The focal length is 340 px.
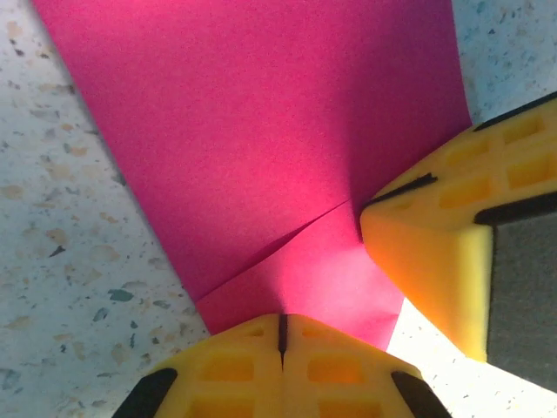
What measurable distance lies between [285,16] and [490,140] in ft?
0.189

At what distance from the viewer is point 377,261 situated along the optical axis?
9.2cm

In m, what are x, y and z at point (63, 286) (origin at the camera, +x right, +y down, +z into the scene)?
(-0.045, 0.016, 0.071)

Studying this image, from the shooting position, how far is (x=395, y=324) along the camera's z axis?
0.358 feet

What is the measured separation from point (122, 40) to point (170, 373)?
0.064 meters

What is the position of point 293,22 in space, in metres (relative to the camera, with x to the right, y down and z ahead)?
(0.003, -0.042, 0.076)

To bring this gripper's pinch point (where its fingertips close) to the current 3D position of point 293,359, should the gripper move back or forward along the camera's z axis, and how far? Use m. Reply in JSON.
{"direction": "back", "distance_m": 0.026}

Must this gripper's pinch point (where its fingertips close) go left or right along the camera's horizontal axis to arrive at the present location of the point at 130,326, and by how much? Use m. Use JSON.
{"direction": "left", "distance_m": 0.036}

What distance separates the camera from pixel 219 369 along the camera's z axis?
7.1 centimetres

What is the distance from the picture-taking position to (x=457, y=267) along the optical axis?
6.2 cm

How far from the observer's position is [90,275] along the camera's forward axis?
0.237ft

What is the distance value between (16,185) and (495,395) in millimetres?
187

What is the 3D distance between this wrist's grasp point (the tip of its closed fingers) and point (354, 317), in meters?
0.023

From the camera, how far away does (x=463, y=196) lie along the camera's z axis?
7.4 centimetres

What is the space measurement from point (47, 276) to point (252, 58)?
6.3 centimetres

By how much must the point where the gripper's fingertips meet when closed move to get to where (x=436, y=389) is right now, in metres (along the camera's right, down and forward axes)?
(0.059, 0.035, 0.036)

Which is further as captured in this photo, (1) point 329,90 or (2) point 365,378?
(1) point 329,90

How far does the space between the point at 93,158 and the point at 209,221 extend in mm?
27

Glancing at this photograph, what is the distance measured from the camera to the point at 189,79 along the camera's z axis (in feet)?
0.231

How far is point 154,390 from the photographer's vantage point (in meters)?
0.058

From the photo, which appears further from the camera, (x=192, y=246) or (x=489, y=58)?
(x=489, y=58)

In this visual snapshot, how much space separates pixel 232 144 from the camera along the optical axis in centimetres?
7.7

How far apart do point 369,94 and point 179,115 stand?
0.048 metres

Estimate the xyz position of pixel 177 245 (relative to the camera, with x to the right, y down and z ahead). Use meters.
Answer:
(-0.023, 0.008, 0.077)

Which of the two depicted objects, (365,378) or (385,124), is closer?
(365,378)
